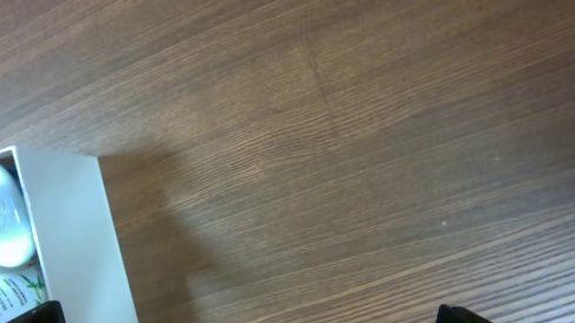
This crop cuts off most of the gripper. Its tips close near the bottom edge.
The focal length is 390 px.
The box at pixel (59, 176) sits 27.9 cm from the gripper's fingertips.
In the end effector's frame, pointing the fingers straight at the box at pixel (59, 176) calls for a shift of 16.8 cm to the left and 5.7 cm down.
